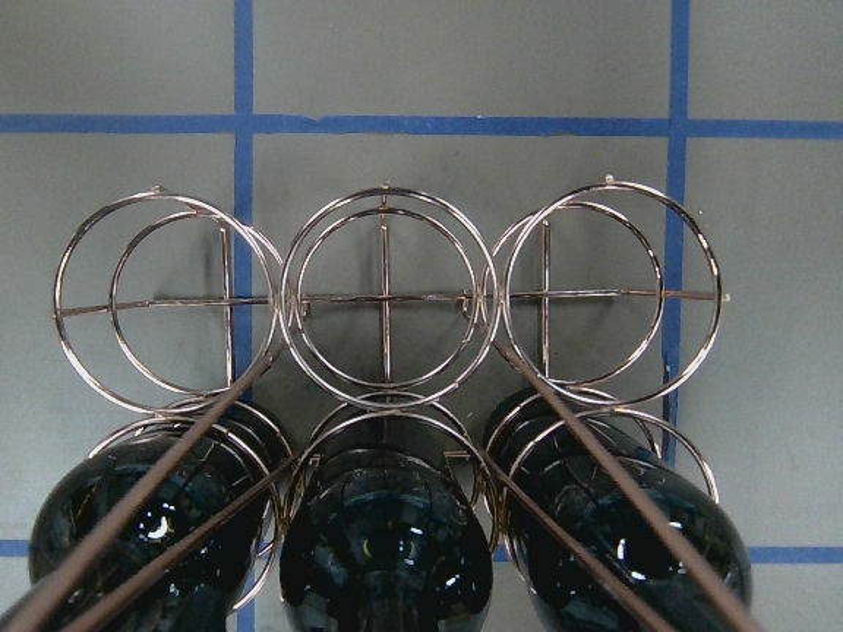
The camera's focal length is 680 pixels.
How far must the arm move sideways so the gripper is aligned with the bottle at column 385, row 559? Round it.

1 centimetre left

Teleop check — nudging the hand 9 centimetres forward, would it still be short of the bottle at column 385, row 559?
Options: Yes | No

No

